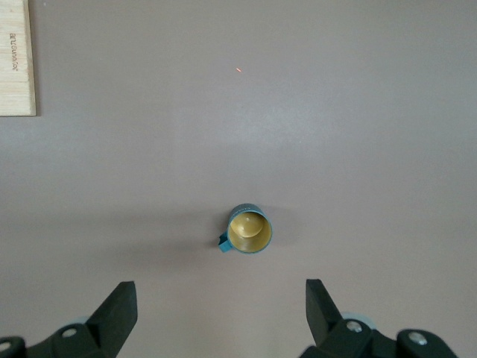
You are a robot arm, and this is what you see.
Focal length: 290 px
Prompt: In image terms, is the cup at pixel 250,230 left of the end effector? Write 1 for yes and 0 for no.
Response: 0

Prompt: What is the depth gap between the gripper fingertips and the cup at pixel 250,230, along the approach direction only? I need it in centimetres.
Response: 42.4

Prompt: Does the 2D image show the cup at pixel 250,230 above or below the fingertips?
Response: above

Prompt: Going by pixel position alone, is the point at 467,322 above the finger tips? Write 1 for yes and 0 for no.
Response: 0

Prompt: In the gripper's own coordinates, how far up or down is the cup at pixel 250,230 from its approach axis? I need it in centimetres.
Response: down 9.3

